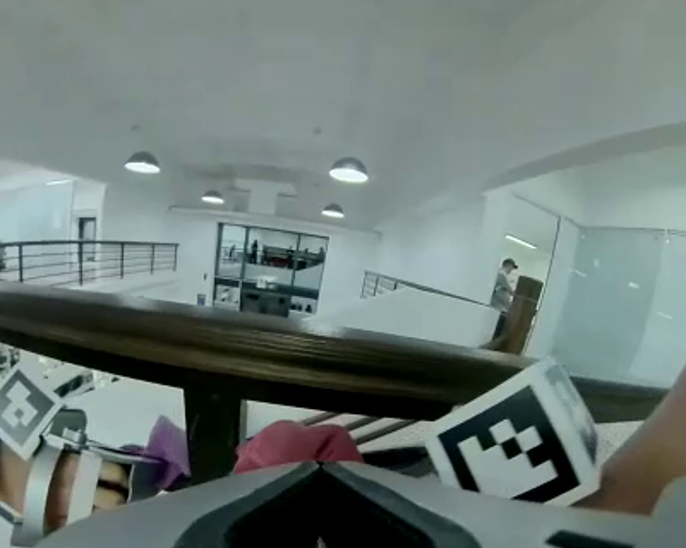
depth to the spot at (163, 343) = 0.21 m
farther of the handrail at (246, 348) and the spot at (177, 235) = the spot at (177, 235)
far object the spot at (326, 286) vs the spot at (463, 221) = the spot at (326, 286)
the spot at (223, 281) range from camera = 8.24 m
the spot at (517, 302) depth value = 1.92 m
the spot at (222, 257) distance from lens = 8.20 m
